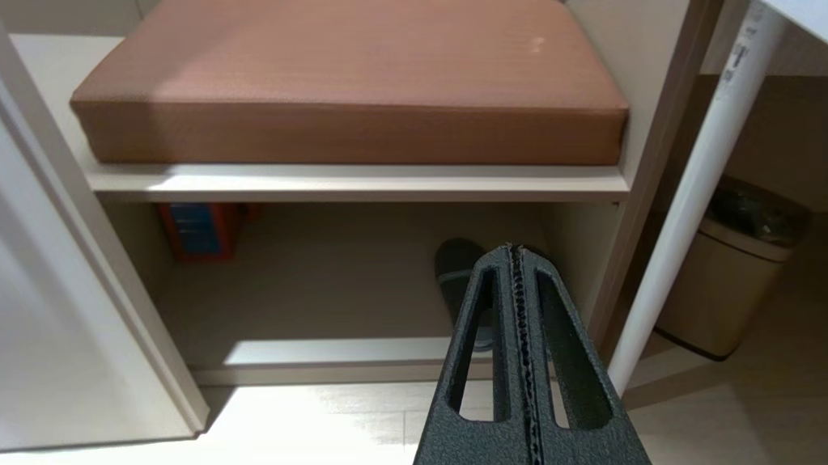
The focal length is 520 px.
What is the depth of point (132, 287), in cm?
65.7
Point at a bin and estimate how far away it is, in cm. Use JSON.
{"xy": [756, 223], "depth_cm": 83.7}
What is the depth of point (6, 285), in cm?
60.1
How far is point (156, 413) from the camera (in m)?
0.796
